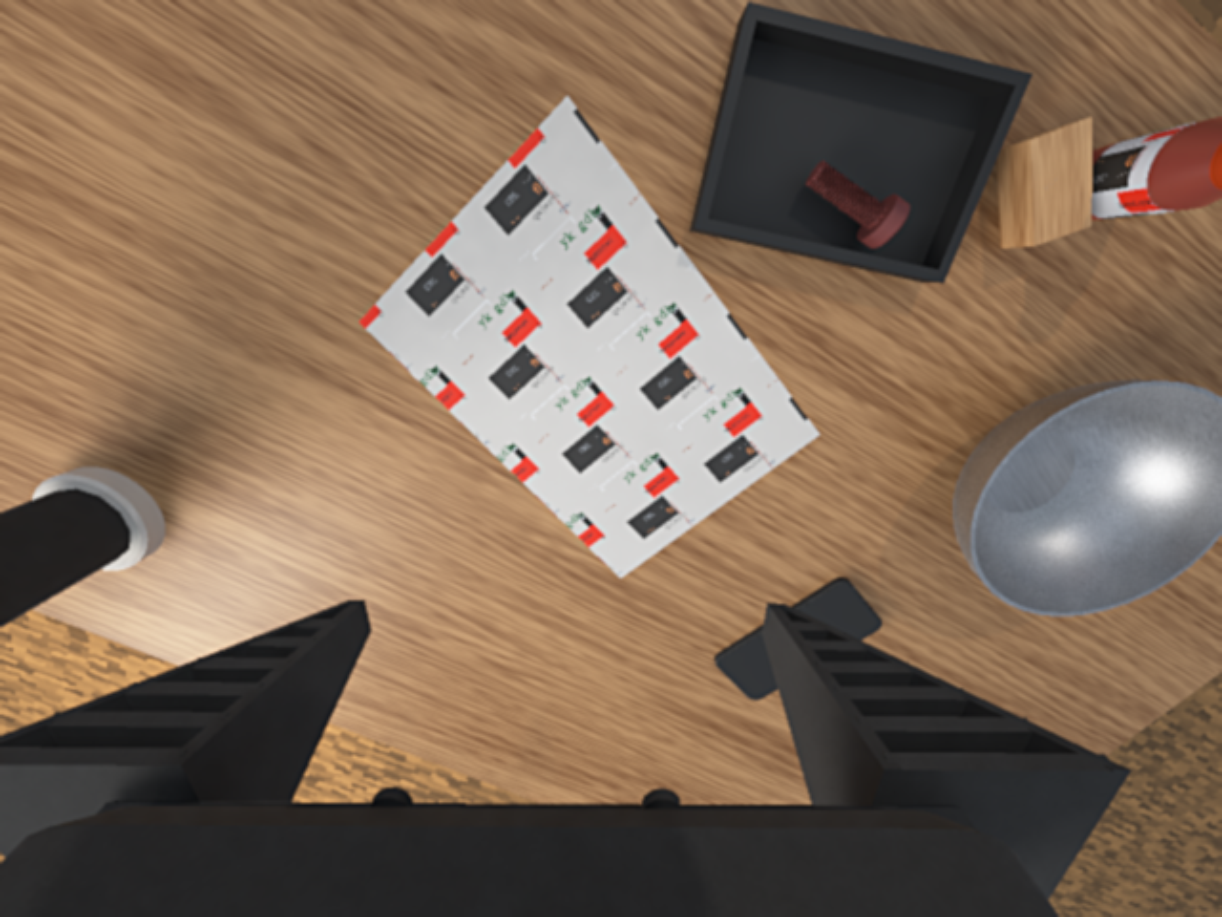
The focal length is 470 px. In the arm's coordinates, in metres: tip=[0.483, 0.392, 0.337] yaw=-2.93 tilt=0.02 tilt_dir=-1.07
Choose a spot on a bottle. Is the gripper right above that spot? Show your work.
Bottle: at (1159, 172)
Where the gripper would land: (599, 382)
Offset right in the picture: about 0.311 m
Offset up in the picture: about 0.133 m
Picture right, in the arm's axes = (cos(yaw), sin(yaw)) = (cos(-2.93), sin(-2.93)) = (-0.978, -0.210)
Picture up, in the arm's axes = (-sin(yaw), cos(yaw)) = (0.210, -0.978)
Move = offset right * picture right + offset up * picture up = 0.311 * (-0.978, -0.210) + 0.133 * (0.210, -0.978) = (-0.276, -0.195) m
New position = tip + move = (0.483, 0.392) + (-0.276, -0.195) = (0.207, 0.197) m
Length of the move = sqrt((-0.276)^2 + (-0.195)^2) = 0.338 m
Lined up (within 0.02 m)? 0.338 >= 0.02, so no
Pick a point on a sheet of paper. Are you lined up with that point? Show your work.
Sheet of paper: at (589, 350)
Where the gripper would land: (599, 382)
Offset right in the picture: about -0.007 m
Offset up in the picture: about 0.024 m
Picture right, in the arm's axes = (cos(yaw), sin(yaw)) = (cos(-2.93), sin(-2.93)) = (-0.978, -0.210)
Picture up, in the arm's axes = (-sin(yaw), cos(yaw)) = (0.210, -0.978)
Move = offset right * picture right + offset up * picture up = -0.007 * (-0.978, -0.210) + 0.024 * (0.210, -0.978) = (0.012, -0.022) m
New position = tip + move = (0.483, 0.392) + (0.012, -0.022) = (0.495, 0.370) m
Length of the move = sqrt(0.012^2 + (-0.022)^2) = 0.025 m
Lined up (within 0.02 m)? 0.025 >= 0.02, so no
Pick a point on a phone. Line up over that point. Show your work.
Phone: at (823, 604)
Where the gripper would land: (599, 382)
Offset right in the picture: about 0.204 m
Offset up in the picture: about -0.199 m
Picture right, in the arm's axes = (cos(yaw), sin(yaw)) = (cos(-2.93), sin(-2.93)) = (-0.978, -0.210)
Picture up, in the arm's axes = (-sin(yaw), cos(yaw)) = (0.210, -0.978)
Move = offset right * picture right + offset up * picture up = 0.204 * (-0.978, -0.210) + (-0.199) * (0.210, -0.978) = (-0.241, 0.152) m
New position = tip + move = (0.483, 0.392) + (-0.241, 0.152) = (0.242, 0.544) m
Length of the move = sqrt((-0.241)^2 + 0.152^2) = 0.285 m
Lined up to begin with (within 0.02 m)? 0.285 >= 0.02, so no
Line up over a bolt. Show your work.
Bolt: at (860, 205)
Where the gripper would land: (599, 382)
Offset right in the picture: about 0.165 m
Offset up in the picture: about 0.120 m
Picture right, in the arm's axes = (cos(yaw), sin(yaw)) = (cos(-2.93), sin(-2.93)) = (-0.978, -0.210)
Picture up, in the arm's axes = (-sin(yaw), cos(yaw)) = (0.210, -0.978)
Move = offset right * picture right + offset up * picture up = 0.165 * (-0.978, -0.210) + 0.120 * (0.210, -0.978) = (-0.136, -0.152) m
New position = tip + move = (0.483, 0.392) + (-0.136, -0.152) = (0.347, 0.240) m
Length of the move = sqrt((-0.136)^2 + (-0.152)^2) = 0.204 m
Lined up to begin with (within 0.02 m)? 0.204 >= 0.02, so no
